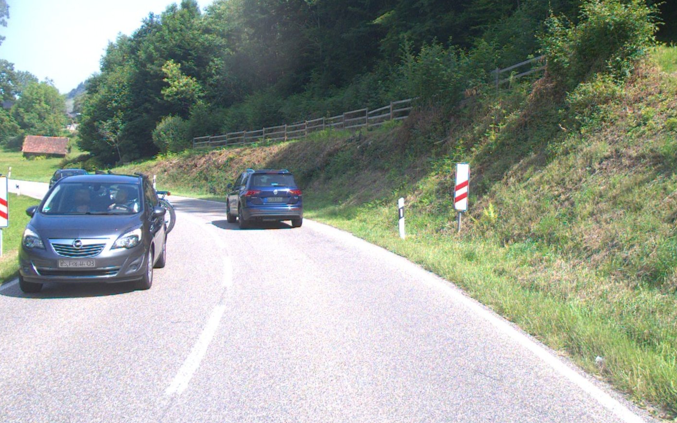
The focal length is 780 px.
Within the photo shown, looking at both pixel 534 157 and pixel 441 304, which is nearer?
pixel 441 304

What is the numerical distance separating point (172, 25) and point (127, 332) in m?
68.6

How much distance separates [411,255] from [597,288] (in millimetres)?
6747

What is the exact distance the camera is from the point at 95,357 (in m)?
7.16

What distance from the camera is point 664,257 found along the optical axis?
26.5 ft

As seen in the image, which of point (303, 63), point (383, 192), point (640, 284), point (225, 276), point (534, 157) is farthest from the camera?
point (303, 63)

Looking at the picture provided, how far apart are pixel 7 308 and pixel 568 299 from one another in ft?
22.0

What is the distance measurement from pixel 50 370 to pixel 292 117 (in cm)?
4865

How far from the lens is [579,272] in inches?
360

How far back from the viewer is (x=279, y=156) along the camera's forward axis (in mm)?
43400

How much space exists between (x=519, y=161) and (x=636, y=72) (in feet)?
10.5

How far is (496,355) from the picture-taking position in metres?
6.90

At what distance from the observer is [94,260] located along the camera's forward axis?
11167mm

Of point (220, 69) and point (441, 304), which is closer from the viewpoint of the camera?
point (441, 304)

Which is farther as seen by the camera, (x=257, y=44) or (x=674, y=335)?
(x=257, y=44)

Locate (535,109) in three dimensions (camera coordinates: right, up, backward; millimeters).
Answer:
(4947, 2428, -19322)

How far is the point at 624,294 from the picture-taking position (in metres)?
7.69

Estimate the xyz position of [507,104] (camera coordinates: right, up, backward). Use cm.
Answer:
(500, 301, -2271)

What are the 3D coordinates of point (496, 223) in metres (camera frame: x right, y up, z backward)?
(3.05, -0.22, -14.98)

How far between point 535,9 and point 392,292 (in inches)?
977

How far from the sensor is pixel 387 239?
1775 centimetres

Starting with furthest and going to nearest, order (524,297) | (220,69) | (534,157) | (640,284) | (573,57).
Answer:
1. (220,69)
2. (573,57)
3. (534,157)
4. (524,297)
5. (640,284)

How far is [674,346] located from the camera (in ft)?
19.9
